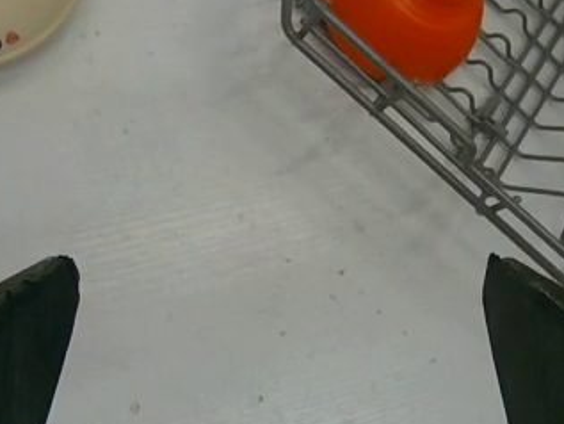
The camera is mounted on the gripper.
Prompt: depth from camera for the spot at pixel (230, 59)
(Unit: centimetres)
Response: 40.9 centimetres.

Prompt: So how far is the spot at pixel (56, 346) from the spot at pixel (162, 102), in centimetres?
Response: 26.6 centimetres.

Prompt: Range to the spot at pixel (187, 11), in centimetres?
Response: 40.6 centimetres.

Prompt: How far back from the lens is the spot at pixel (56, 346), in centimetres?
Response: 13.9 centimetres.

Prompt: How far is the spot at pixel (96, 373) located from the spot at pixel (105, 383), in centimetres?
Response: 0.7 centimetres.

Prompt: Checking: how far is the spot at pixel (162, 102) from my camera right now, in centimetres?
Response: 38.9 centimetres.

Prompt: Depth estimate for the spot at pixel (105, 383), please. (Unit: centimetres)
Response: 34.7 centimetres.

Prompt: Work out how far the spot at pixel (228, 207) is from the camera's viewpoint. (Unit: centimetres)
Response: 38.8 centimetres.

